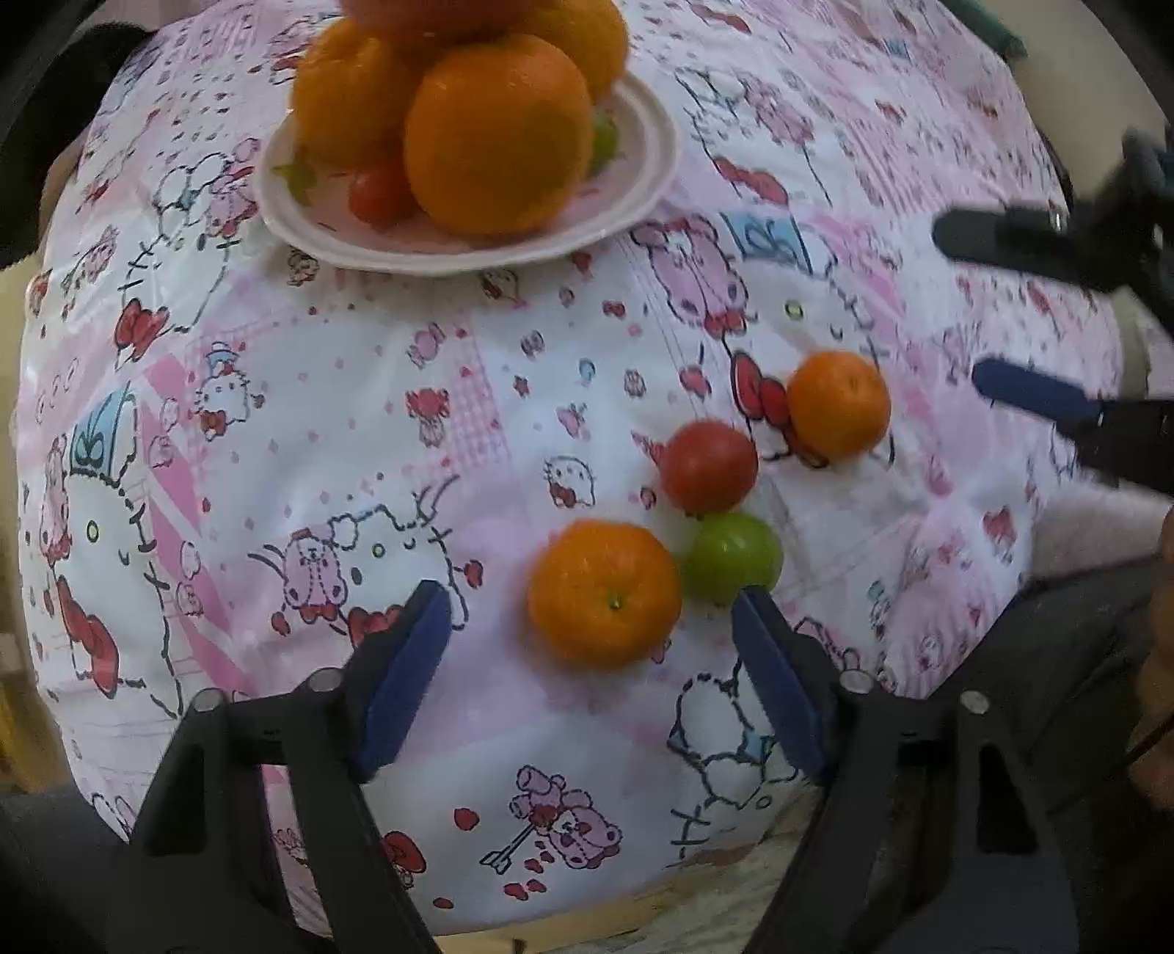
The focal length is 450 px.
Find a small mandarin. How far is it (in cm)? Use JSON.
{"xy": [604, 593], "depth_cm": 11.5}
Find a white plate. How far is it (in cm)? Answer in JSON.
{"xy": [646, 147], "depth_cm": 17.4}
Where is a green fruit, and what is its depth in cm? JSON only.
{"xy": [734, 558], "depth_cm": 13.4}
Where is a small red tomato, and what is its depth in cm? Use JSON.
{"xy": [378, 195], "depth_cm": 14.0}
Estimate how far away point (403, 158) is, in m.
0.140
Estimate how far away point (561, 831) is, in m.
0.121
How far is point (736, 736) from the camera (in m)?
0.137
